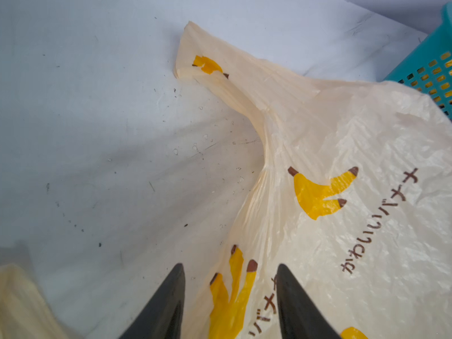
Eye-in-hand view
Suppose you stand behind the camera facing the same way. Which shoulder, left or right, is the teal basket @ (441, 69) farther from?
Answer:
left
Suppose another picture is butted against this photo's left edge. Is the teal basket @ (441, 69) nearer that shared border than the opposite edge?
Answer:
no
